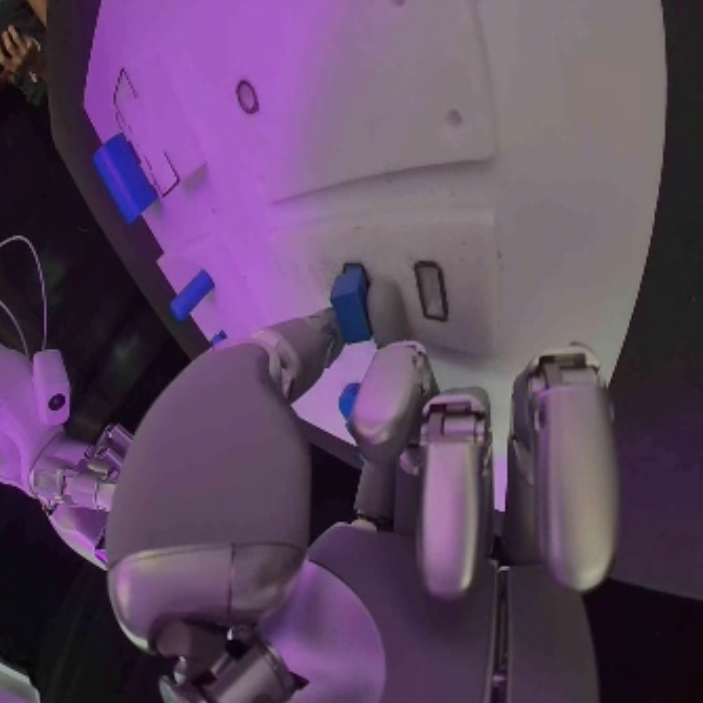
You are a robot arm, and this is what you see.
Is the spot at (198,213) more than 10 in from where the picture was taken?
no
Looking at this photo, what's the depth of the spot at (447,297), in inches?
4.4 in
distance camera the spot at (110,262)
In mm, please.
802 mm
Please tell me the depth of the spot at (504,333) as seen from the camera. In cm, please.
11.2 cm
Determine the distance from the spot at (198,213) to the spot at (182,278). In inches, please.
3.6 in
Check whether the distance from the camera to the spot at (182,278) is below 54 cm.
yes
